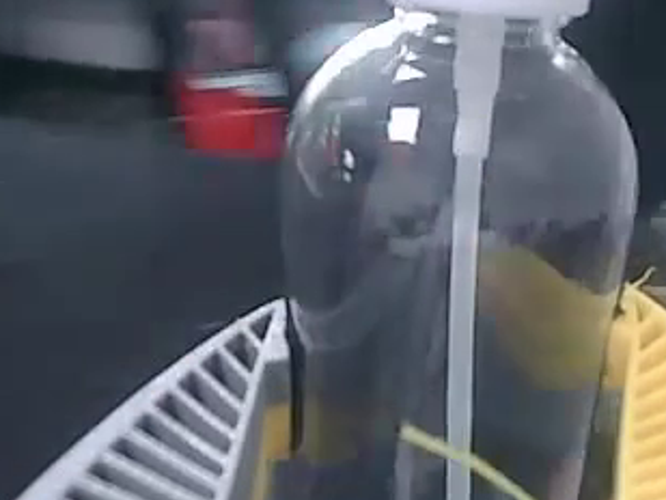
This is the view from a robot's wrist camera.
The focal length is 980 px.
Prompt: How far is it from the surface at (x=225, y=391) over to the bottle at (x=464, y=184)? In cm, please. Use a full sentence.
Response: The 3D distance between the surface at (x=225, y=391) and the bottle at (x=464, y=184) comes to 3.7 centimetres.

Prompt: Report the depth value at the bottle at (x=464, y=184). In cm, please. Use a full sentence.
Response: The image puts the bottle at (x=464, y=184) at a depth of 10.4 centimetres.

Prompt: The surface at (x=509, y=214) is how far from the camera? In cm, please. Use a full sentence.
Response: The image puts the surface at (x=509, y=214) at a depth of 10.5 centimetres.

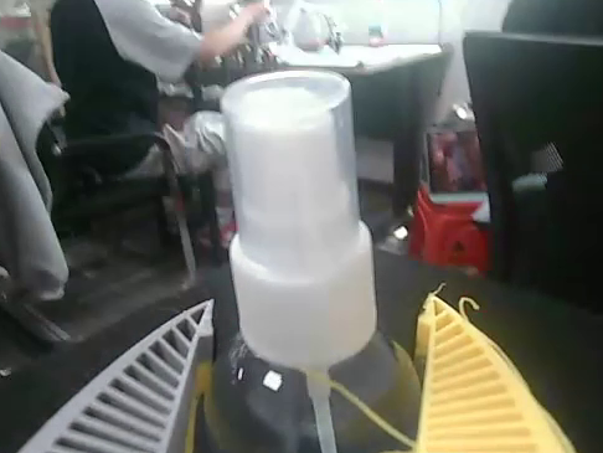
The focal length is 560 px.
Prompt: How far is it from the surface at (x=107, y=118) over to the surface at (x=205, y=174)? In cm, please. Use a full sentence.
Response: The 3D distance between the surface at (x=107, y=118) and the surface at (x=205, y=174) comes to 39.1 centimetres.

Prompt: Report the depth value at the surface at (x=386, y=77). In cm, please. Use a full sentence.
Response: The image puts the surface at (x=386, y=77) at a depth of 233.3 centimetres.

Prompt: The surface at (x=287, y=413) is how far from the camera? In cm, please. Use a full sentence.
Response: The image puts the surface at (x=287, y=413) at a depth of 10.8 centimetres.

